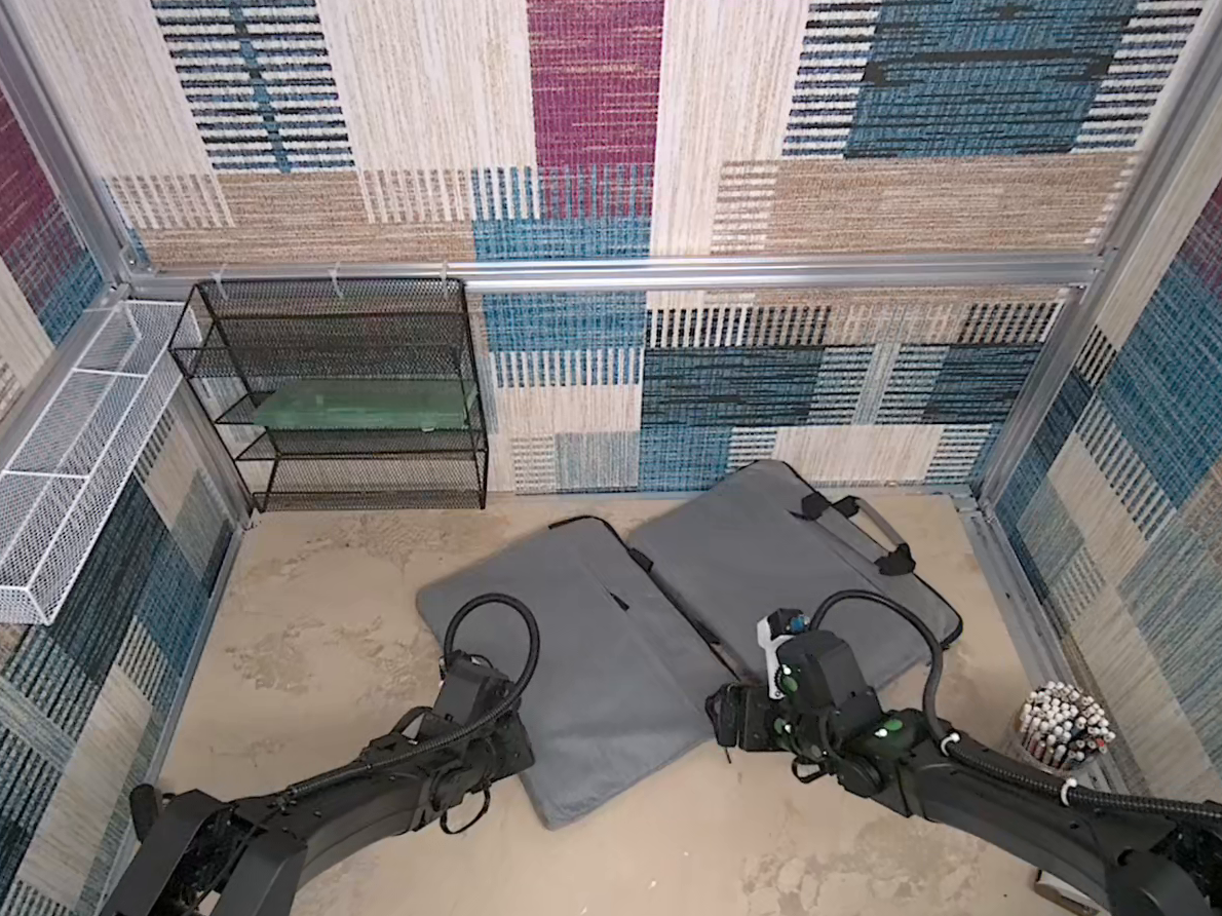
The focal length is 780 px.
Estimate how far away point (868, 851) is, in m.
0.882
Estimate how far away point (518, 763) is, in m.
0.834
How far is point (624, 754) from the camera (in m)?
0.936
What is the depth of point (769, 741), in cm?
80.3
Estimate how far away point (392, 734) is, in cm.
72.1
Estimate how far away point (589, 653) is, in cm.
100.1
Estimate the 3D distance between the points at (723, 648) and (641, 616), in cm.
11.7
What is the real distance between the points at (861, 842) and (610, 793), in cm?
29.1
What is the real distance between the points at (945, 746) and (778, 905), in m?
0.343
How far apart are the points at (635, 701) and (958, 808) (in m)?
0.437
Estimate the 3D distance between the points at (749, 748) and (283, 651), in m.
0.640
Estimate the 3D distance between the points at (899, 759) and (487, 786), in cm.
40.1
